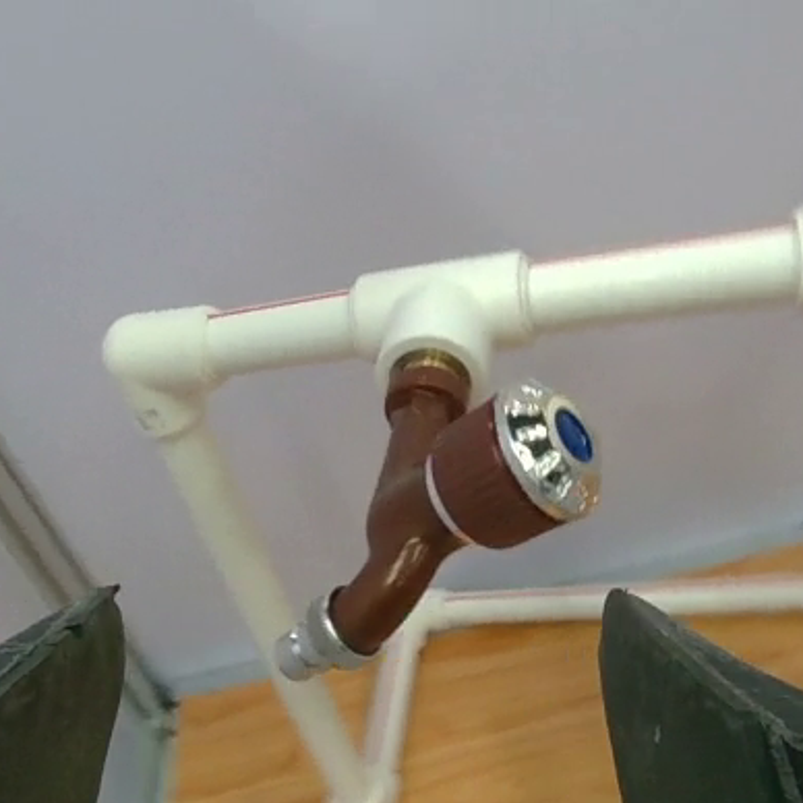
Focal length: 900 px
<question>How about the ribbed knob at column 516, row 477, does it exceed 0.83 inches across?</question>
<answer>yes</answer>
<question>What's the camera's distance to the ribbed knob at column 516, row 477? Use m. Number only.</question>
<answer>0.201</answer>
